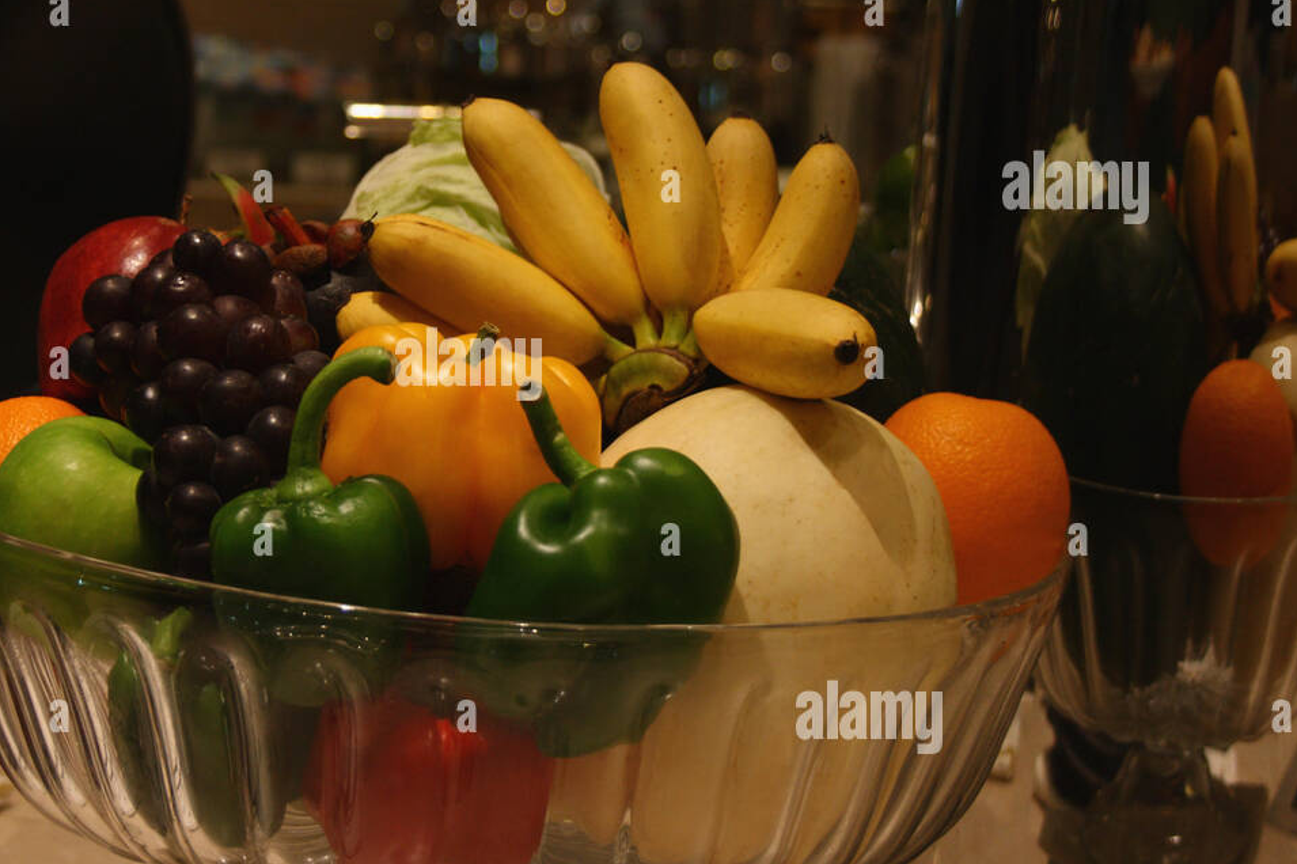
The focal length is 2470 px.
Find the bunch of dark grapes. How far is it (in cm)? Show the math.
Pixel: (201, 374)
Endpoints: (197, 576), (204, 230)
Size in the image = sqrt((204 - 197)^2 + (576 - 230)^2) = 346 px
True size: about 12.6 cm
Distance from the camera = focal length * true size / size in the image = 2470 * 12.6 / 346 = 89.9 cm
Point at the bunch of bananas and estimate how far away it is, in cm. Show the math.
Pixel: (652, 265)
Endpoints: (378, 228), (838, 271)
Size in the image = sqrt((838 - 378)^2 + (271 - 228)^2) = 462 px
True size: about 17.8 cm
Distance from the camera = focal length * true size / size in the image = 2470 * 17.8 / 462 = 95.2 cm
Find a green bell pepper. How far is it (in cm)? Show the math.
Pixel: (598, 579)
Endpoints: (538, 742), (655, 448)
Size in the image = sqrt((655 - 538)^2 + (742 - 448)^2) = 316 px
True size: about 10.3 cm
Distance from the camera = focal length * true size / size in the image = 2470 * 10.3 / 316 = 80.5 cm
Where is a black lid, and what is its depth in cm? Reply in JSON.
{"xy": [19, 139], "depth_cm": 138.0}
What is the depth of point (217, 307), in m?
0.907
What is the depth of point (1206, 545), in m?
1.036
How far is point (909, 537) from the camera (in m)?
0.877
